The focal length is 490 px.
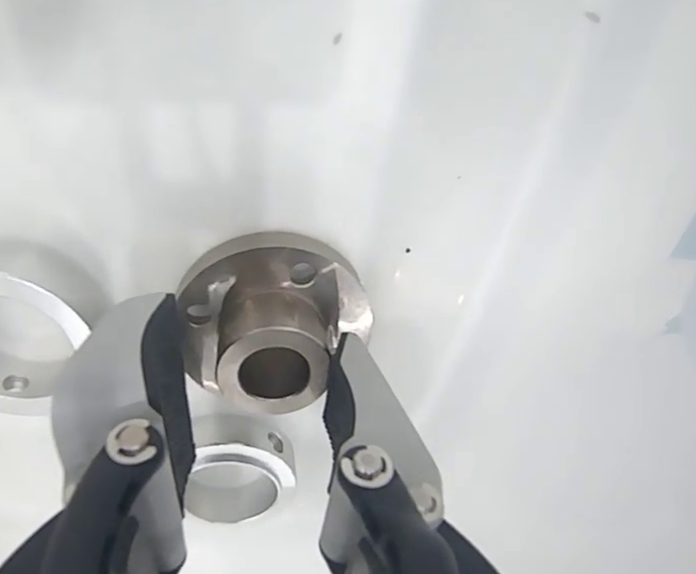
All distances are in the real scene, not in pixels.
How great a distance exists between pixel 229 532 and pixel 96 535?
145 mm

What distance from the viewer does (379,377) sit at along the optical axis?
0.114 metres

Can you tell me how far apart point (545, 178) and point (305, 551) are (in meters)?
0.178

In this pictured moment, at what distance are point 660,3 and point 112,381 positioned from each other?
0.455 ft

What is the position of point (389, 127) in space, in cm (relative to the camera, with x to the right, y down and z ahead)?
(0.9, -3.6, 11.8)

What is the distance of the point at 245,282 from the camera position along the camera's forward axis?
122 mm

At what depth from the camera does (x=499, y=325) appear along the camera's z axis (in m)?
0.155

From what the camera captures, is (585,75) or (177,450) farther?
(585,75)

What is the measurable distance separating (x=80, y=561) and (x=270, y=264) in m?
0.079

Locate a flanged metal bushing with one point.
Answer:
(278, 291)

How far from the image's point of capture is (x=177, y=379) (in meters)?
0.108

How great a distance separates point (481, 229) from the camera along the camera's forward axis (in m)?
0.136

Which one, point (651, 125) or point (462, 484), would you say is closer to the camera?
point (651, 125)

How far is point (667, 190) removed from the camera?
139 millimetres

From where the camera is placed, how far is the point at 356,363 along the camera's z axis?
0.383 ft

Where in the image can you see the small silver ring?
[245, 454]

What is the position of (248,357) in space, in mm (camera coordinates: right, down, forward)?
(-25, 18, 121)

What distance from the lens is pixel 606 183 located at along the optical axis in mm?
135
